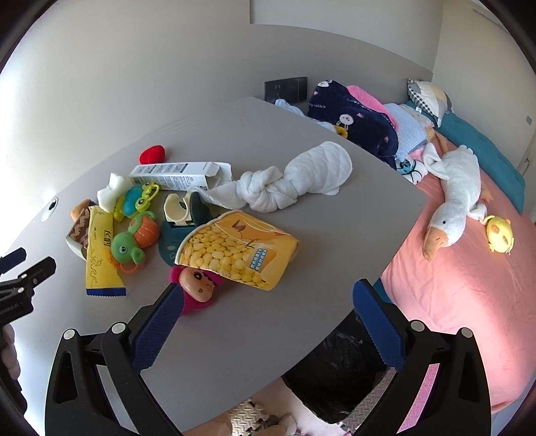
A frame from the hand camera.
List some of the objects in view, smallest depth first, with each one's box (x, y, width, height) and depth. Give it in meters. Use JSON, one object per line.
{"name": "pink doll toy", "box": [170, 265, 53, 51], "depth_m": 0.152}
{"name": "yellow corn snack bag", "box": [175, 210, 124, 80], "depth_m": 0.162}
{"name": "green orange turtle toy", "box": [111, 211, 48, 62], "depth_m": 0.180}
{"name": "white knotted towel", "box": [194, 141, 158, 72], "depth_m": 0.234}
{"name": "white cardboard box", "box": [130, 162, 102, 29], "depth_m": 0.236}
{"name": "red plush object", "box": [139, 145, 26, 20], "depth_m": 0.288}
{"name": "black trash bag", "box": [282, 311, 105, 113], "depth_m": 0.632}

